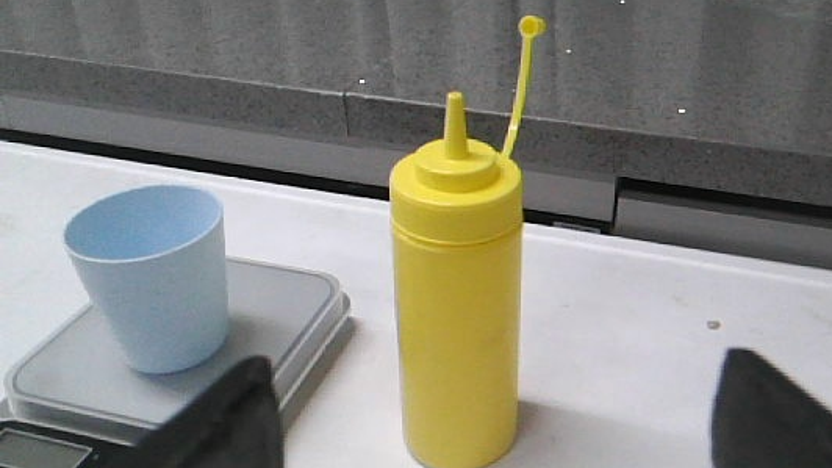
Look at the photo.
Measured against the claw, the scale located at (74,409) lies left.
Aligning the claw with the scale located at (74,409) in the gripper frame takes 218 mm to the left and 167 mm down.
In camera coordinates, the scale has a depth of 394 mm.
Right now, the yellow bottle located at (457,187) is 224 mm from the gripper tips.
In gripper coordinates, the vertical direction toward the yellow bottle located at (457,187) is down.
